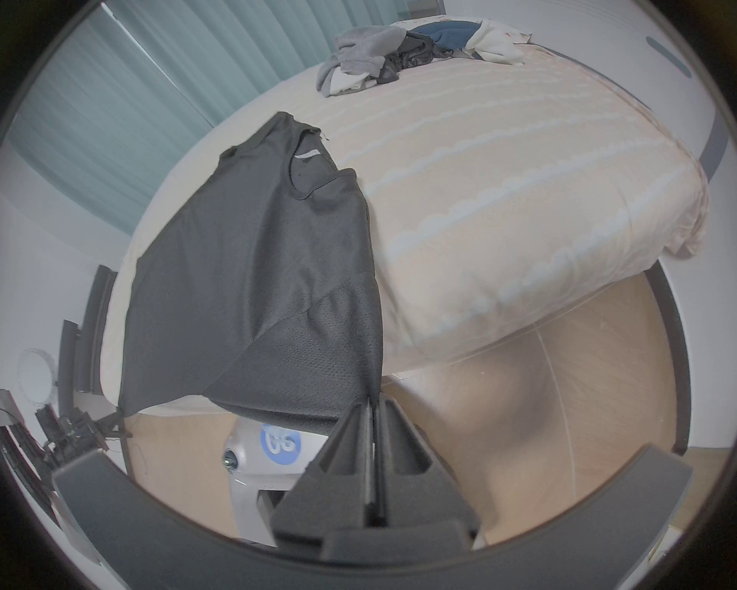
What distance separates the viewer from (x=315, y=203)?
0.183 m

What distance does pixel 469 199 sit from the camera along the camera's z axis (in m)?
0.146

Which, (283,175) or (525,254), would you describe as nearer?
(525,254)

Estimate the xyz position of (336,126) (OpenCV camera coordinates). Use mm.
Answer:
(-49, -263, 253)

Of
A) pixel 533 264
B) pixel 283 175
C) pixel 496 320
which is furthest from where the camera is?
pixel 283 175

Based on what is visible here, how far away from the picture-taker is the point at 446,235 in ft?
0.475

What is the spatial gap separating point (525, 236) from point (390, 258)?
110 millimetres

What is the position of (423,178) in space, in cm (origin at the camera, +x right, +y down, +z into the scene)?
(5.3, -11.0, 16.9)

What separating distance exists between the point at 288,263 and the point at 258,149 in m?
0.279

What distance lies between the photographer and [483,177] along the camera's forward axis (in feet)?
0.487

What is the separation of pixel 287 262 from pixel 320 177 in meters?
0.103

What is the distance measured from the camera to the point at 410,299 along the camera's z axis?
0.477 feet

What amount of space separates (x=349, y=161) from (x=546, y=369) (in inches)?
25.01

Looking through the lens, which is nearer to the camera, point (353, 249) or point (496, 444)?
point (353, 249)

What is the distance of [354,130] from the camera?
23.5 centimetres

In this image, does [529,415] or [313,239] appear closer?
[313,239]

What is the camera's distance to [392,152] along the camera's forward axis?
0.195 metres

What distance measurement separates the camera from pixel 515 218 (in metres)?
0.130

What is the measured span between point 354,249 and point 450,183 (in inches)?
4.24

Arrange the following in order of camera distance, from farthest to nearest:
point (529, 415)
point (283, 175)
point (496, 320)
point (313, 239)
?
point (529, 415) > point (283, 175) > point (313, 239) > point (496, 320)

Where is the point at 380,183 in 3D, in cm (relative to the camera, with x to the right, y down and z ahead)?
(1.3, -11.2, 18.3)

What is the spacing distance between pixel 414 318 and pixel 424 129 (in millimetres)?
228

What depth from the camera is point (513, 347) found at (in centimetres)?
44.7
